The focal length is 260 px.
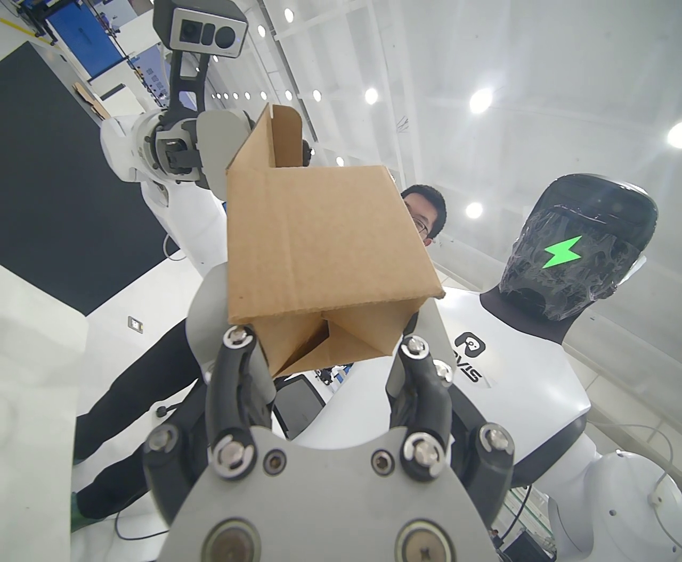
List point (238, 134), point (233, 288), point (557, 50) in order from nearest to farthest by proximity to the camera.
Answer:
point (233, 288)
point (238, 134)
point (557, 50)

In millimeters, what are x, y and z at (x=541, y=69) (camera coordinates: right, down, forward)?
(2132, -2192, 2344)

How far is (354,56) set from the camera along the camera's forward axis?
3.802m

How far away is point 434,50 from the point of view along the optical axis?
2.962 meters

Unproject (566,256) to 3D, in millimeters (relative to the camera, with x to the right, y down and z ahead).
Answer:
(329, -39, 341)

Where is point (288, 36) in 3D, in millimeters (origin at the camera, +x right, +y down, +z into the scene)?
(-815, -4577, 4439)

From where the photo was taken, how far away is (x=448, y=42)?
9.148 ft

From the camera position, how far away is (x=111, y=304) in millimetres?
1654

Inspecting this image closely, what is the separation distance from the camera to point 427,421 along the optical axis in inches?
2.67

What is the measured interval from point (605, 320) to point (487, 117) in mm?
3330

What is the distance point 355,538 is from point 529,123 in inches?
157.32

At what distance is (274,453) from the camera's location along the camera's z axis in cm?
6.1

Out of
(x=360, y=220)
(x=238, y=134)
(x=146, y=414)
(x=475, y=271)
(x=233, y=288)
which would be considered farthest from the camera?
(x=475, y=271)

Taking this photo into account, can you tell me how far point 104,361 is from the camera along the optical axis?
4.298ft

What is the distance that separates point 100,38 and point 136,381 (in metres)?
6.550

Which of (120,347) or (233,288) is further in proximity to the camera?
(120,347)

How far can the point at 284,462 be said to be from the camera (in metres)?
0.059

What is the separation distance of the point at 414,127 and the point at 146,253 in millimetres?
4198

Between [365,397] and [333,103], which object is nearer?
[365,397]

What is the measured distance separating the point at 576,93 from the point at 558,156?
2.211ft

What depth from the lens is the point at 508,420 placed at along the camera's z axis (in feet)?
0.872

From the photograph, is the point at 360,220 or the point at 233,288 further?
the point at 360,220

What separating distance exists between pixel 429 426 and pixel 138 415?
3.752 ft
